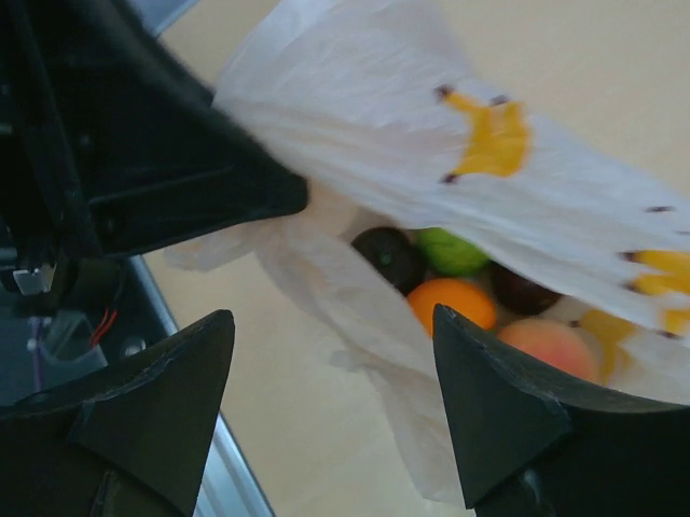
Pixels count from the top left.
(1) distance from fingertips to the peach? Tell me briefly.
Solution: Around 199 millimetres to the peach.
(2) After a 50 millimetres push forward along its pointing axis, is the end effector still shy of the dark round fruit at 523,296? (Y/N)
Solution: Y
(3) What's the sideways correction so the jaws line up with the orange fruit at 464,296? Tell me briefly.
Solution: It comes to 90 millimetres to the right.
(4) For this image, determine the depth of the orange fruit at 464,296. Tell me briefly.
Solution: Depth: 308 millimetres.
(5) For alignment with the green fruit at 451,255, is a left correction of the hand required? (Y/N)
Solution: N
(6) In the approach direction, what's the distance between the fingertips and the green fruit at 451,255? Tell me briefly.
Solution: It's 125 millimetres.
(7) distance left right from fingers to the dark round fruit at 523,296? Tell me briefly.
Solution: Best guess: 135 millimetres to the right.
